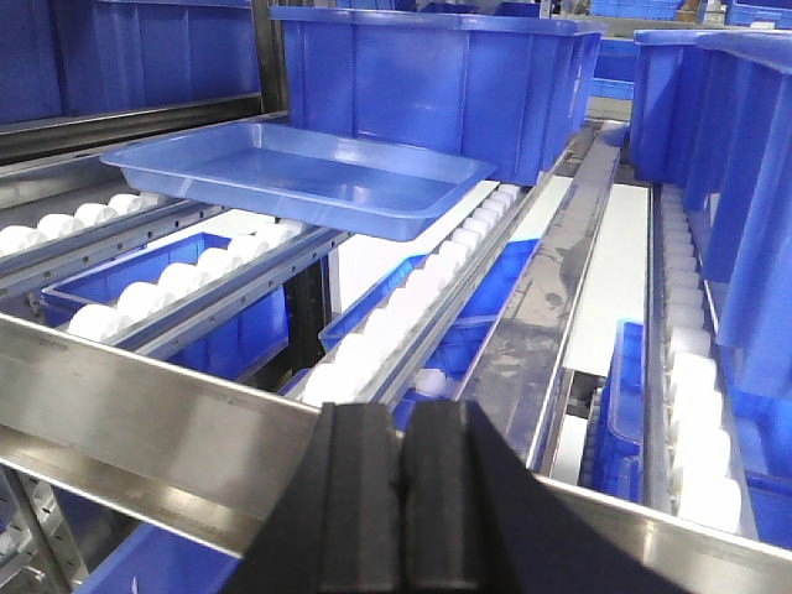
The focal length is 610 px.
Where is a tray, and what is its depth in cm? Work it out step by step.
Pixel: (311, 173)
Opposite edges: (135, 144), (457, 203)
Span in pixels = sqrt((457 - 135)^2 + (203 - 144)^2) = 327 px
Actual span ≈ 32.9 cm
Distance = focal length * actual span / span in pixels = 610 * 32.9 / 327 = 61.4 cm
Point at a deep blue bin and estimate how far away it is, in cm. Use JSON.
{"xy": [421, 74], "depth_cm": 69.3}
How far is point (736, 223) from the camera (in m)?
0.399
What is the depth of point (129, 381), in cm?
28.5
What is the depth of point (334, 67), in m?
0.730
